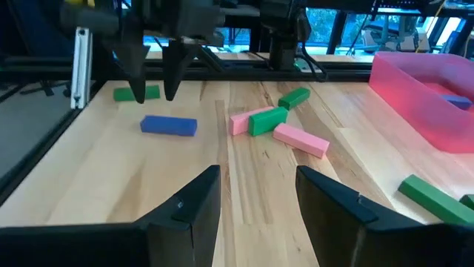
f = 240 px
1. Which appears later when sweeping across the photo from left to right, the blue block seen at (155, 124) or the pink block seen at (292, 136)?
the pink block
2. If the box drawn around the pink block seen at (292, 136) is expanded until it covers the blue block seen at (155, 124) too, which vertical edge of the box stays where it was, the left or right one?
right
